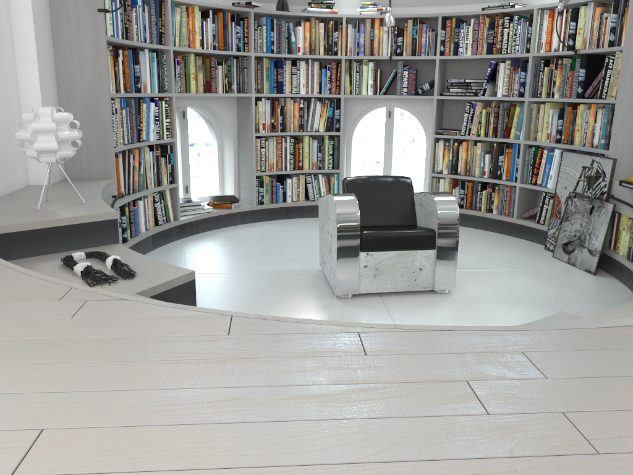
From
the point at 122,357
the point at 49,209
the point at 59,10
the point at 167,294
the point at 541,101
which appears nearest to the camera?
the point at 122,357

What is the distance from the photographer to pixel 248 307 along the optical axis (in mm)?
3411

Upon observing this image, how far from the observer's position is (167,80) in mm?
4627

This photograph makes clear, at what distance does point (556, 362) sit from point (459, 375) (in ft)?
0.84

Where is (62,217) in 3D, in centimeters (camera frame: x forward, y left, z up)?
(271, 126, 2)

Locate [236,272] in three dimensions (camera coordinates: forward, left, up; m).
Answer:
(4.06, 0.59, -0.38)

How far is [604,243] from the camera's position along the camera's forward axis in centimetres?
406

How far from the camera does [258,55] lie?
524 centimetres

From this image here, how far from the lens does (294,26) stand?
5.64 meters

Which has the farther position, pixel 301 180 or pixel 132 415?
pixel 301 180

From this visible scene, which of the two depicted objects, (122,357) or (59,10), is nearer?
(122,357)

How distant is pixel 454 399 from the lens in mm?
1151

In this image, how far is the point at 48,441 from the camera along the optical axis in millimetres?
997

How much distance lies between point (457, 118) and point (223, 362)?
490 cm

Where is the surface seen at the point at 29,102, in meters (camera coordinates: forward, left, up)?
(3.47, 1.82, 0.75)

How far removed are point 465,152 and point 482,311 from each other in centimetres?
239

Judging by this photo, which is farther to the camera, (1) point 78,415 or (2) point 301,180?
(2) point 301,180

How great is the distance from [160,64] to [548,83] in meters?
3.31

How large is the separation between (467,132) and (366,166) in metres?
25.4

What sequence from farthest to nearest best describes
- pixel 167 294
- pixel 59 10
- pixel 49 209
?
pixel 59 10 → pixel 49 209 → pixel 167 294

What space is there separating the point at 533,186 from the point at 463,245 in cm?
83

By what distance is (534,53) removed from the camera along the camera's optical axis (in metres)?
4.76

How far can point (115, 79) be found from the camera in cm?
398
